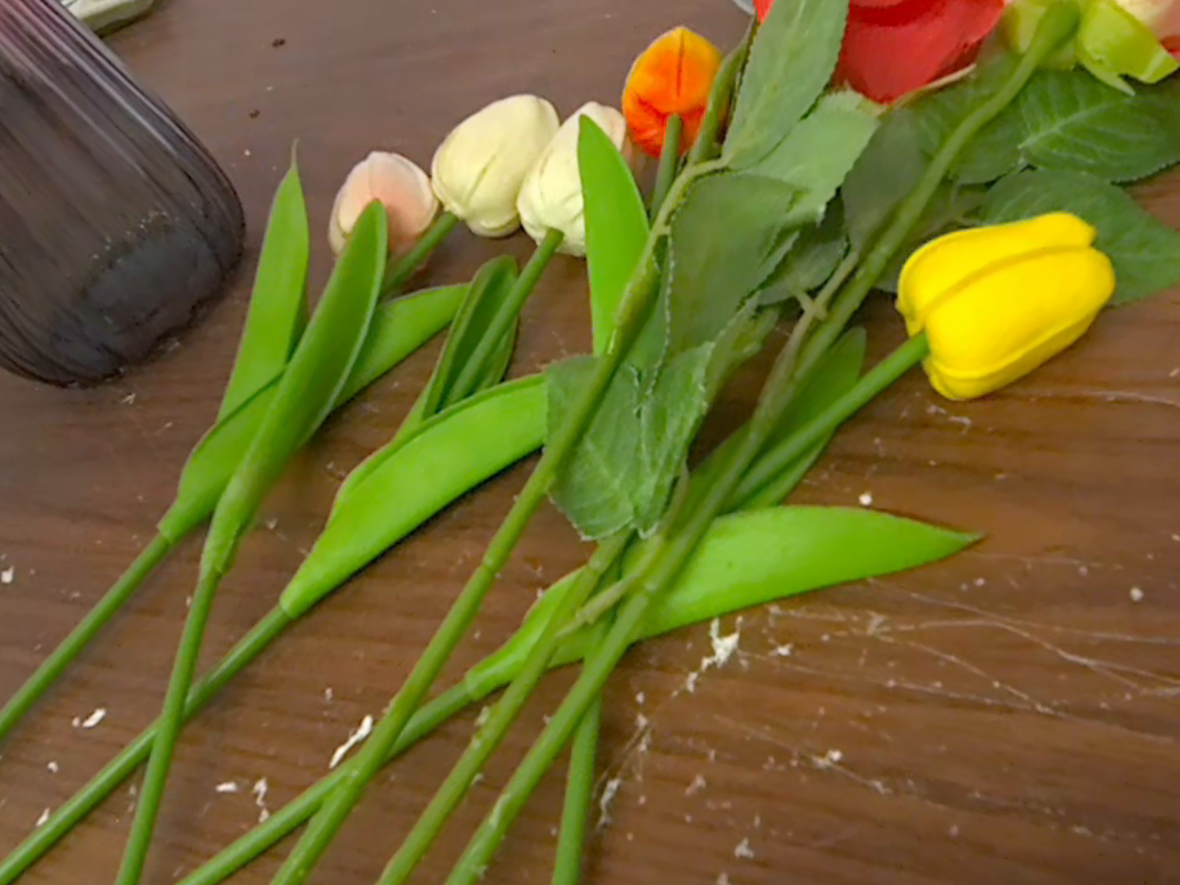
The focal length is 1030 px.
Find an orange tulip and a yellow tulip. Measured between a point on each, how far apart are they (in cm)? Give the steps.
Orange tulip: pixel (676, 69), depth ≈ 31.4 cm
Yellow tulip: pixel (1004, 292), depth ≈ 22.2 cm
Offset in the image plane ≈ 9.6 cm
Depth offset = 31.4 - 22.2 = 9.2 cm
Straight-line distance = √(offset in the image plane² + depth offset²) = √(9.6² + 9.2²) = 13.3 cm
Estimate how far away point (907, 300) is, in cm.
23.1
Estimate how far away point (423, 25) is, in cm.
50.3
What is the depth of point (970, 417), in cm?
24.1
